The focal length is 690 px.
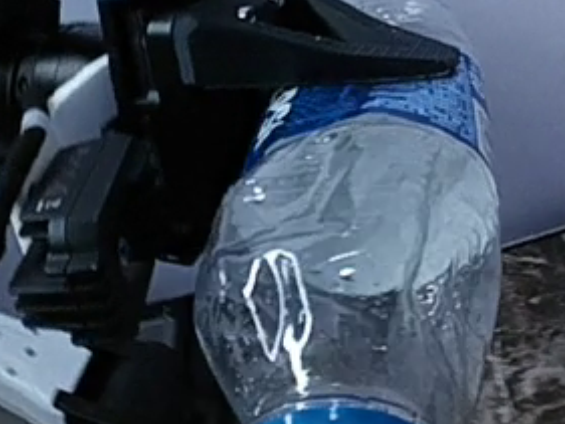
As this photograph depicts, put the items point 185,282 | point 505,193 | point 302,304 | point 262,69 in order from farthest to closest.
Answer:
point 185,282 → point 505,193 → point 262,69 → point 302,304

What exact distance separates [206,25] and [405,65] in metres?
0.060

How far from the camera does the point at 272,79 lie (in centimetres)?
17.9

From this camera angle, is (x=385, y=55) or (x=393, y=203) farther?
(x=385, y=55)

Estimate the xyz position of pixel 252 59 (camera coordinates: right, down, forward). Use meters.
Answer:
(-0.008, -0.041, 0.181)

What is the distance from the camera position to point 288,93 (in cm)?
17.4

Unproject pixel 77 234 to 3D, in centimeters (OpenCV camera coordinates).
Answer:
(-4.7, 0.6, 15.3)

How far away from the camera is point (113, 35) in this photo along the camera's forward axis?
197mm

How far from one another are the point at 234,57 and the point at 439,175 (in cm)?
7.7

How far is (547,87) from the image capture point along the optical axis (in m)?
0.548

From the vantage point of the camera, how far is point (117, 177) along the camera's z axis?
0.177 m

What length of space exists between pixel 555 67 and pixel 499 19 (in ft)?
0.233

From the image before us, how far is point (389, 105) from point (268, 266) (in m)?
0.057

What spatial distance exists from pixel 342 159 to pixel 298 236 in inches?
0.93

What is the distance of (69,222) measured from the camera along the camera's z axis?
15.4 cm

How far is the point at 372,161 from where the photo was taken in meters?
0.132

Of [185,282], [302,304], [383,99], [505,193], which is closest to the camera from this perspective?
[302,304]

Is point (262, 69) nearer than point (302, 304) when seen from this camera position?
No

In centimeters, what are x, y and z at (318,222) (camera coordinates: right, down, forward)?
(0.6, 0.2, 11.9)

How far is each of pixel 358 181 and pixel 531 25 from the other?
451mm

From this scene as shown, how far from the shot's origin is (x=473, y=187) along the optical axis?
132 millimetres

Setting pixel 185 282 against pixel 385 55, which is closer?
pixel 385 55

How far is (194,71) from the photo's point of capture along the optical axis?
0.631 ft
